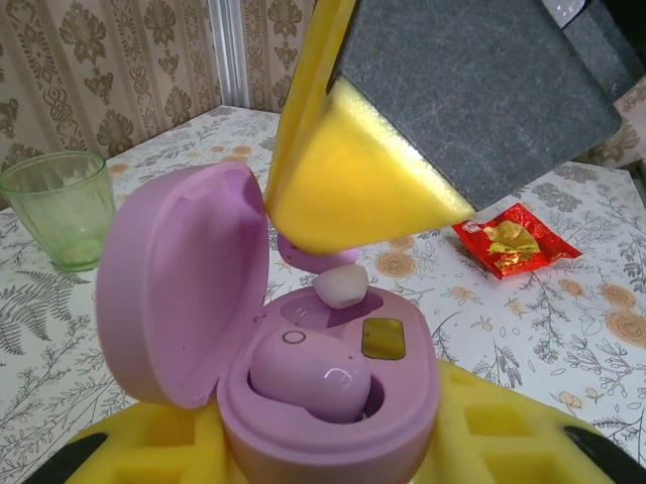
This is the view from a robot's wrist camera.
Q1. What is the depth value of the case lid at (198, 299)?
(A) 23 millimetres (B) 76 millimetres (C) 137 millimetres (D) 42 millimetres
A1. B

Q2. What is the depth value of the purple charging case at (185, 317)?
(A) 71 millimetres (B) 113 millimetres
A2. A

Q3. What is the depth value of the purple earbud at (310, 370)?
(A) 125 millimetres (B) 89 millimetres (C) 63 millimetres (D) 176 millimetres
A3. C

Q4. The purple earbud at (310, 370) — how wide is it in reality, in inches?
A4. 0.5 inches

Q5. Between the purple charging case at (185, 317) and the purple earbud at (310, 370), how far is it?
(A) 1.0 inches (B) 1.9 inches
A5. A

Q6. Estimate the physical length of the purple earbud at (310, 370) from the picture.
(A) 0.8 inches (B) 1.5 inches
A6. A

